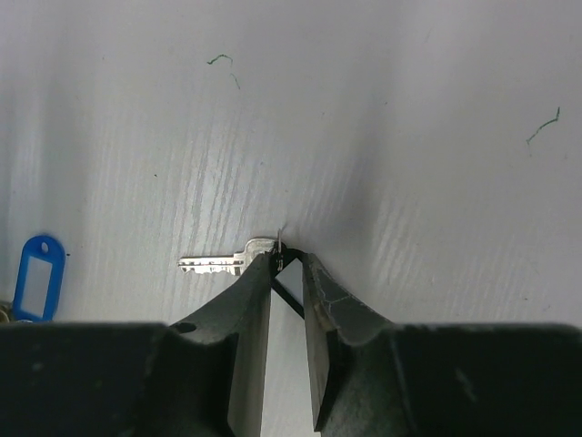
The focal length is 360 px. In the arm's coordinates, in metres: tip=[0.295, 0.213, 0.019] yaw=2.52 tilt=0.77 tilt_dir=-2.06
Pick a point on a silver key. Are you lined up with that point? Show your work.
Silver key: at (216, 264)
Going straight down, the gripper lands at: (289, 255)
Offset right in the image: about -0.034 m
Offset up in the image: about -0.006 m
Image right, in the arm's axes = (cos(yaw), sin(yaw)) = (cos(2.52), sin(2.52)) = (-0.813, 0.582)
Image up, in the arm's axes = (-sin(yaw), cos(yaw)) = (-0.582, -0.813)
Move = offset right * image right + offset up * image up = -0.034 * (-0.813, 0.582) + (-0.006) * (-0.582, -0.813) = (0.031, -0.015) m
Goal = tip + move = (0.295, 0.213) + (0.031, -0.015) = (0.326, 0.198) m
Length of the move = sqrt(0.031^2 + (-0.015)^2) = 0.034 m
Lined up (within 0.02 m)? 0.034 >= 0.02, so no
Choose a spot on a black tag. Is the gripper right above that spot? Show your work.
Black tag: at (290, 296)
Going straight down, the gripper lands at: (289, 255)
Offset right in the image: about 0.000 m
Offset up in the image: about -0.019 m
Image right, in the arm's axes = (cos(yaw), sin(yaw)) = (cos(2.52), sin(2.52)) = (-0.813, 0.582)
Image up, in the arm's axes = (-sin(yaw), cos(yaw)) = (-0.582, -0.813)
Move = offset right * image right + offset up * image up = 0.000 * (-0.813, 0.582) + (-0.019) * (-0.582, -0.813) = (0.011, 0.015) m
Goal = tip + move = (0.295, 0.213) + (0.011, 0.015) = (0.306, 0.228) m
Length of the move = sqrt(0.011^2 + 0.015^2) = 0.019 m
Lined up (within 0.02 m)? 0.019 < 0.02, so yes
